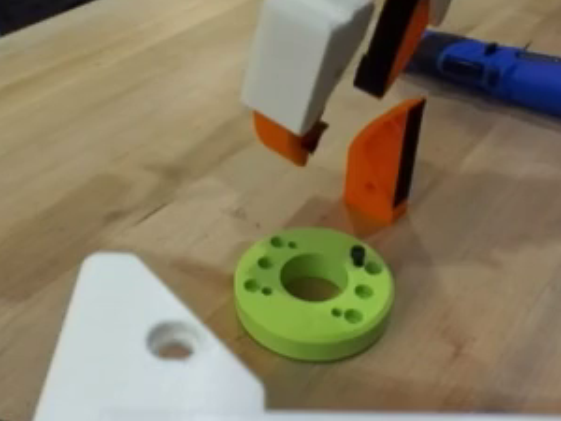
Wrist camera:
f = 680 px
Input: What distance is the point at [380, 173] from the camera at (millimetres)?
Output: 441 mm
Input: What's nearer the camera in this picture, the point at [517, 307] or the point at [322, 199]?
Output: The point at [517, 307]
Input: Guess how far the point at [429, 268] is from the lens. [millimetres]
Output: 431 mm
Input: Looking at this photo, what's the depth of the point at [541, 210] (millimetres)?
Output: 480 mm
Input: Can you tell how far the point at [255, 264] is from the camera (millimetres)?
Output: 400 mm
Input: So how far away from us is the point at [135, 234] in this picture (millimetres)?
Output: 443 mm
